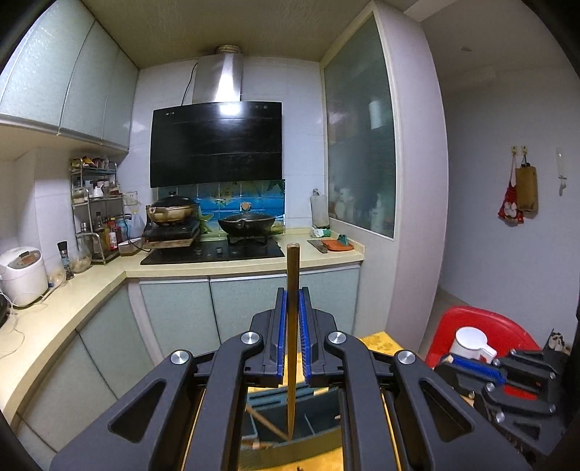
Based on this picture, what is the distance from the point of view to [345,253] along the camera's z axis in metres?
1.109

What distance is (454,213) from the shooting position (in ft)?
5.745

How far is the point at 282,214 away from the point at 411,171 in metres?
0.935

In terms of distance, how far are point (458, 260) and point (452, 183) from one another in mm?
761

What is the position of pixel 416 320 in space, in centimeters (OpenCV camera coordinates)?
(63.9, 40.1, 94.3)

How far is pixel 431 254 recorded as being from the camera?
0.866m

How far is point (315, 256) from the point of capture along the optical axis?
3.560ft

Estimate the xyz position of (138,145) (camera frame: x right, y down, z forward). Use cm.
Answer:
(-104.4, -66.0, 118.6)

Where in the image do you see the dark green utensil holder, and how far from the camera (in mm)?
[319,413], 274 mm

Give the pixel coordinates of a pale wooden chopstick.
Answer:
(292, 344)

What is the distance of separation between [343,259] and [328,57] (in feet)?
4.628

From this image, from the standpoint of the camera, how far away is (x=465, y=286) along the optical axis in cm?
165.0

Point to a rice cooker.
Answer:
(21, 275)

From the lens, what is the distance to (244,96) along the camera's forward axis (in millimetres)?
1284

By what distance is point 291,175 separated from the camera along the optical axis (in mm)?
1481

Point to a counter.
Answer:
(42,319)

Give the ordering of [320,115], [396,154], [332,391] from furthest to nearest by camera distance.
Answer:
[320,115] > [396,154] > [332,391]

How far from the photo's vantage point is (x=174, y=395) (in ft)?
0.161

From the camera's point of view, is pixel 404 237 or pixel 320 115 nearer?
pixel 404 237

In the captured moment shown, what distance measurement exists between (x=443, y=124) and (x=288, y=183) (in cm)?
104.5

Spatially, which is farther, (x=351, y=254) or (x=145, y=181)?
(x=145, y=181)
